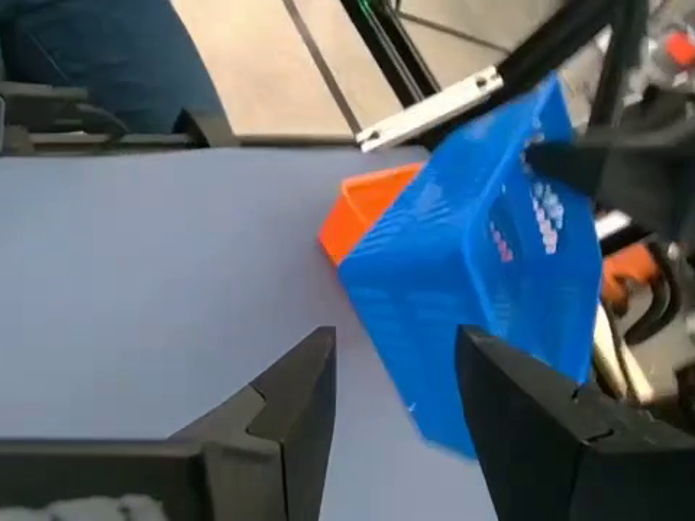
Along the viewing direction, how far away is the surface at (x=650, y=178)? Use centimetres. Around 21.3 cm.
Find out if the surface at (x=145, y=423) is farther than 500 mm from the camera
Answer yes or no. no
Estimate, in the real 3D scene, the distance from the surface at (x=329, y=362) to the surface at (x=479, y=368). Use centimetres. Best guess: 2.9 cm.
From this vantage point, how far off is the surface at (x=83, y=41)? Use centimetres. Somewhere near 51.2 cm.
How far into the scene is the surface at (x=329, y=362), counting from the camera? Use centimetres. About 8.7 cm from the camera.
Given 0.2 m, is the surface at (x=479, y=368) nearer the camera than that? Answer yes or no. yes
